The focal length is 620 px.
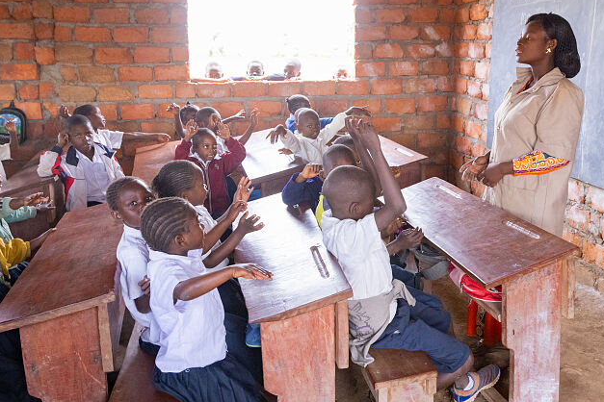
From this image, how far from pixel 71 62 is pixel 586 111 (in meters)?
3.82

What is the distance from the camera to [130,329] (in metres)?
3.48

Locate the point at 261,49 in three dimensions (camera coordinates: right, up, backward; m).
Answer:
(-0.58, 2.21, -9.12)

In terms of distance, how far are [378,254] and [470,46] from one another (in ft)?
11.7

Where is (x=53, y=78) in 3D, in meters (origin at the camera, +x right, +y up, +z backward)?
(-1.98, 0.98, -5.04)

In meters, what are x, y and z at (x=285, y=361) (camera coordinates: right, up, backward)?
(-0.05, -0.49, -1.88)

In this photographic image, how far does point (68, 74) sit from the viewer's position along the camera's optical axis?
16.5ft

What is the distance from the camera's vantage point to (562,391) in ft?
8.60

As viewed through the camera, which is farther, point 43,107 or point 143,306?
point 43,107

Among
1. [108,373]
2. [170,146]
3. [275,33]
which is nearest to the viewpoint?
[108,373]

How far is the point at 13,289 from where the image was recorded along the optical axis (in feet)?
6.70

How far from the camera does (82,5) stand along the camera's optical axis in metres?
4.93

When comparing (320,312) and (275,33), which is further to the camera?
(275,33)

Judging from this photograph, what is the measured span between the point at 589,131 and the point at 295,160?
5.62 ft

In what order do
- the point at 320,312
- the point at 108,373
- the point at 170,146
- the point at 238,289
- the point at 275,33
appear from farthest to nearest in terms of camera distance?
the point at 275,33 > the point at 170,146 > the point at 238,289 > the point at 108,373 > the point at 320,312

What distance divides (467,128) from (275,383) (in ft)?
12.6

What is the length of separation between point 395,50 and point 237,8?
1.83 metres

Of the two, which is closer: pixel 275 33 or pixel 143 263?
pixel 143 263

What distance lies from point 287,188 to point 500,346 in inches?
51.1

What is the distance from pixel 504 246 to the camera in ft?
7.15

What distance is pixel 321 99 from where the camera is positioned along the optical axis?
536cm

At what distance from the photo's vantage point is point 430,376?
6.58ft

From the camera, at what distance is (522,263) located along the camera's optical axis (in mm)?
2019
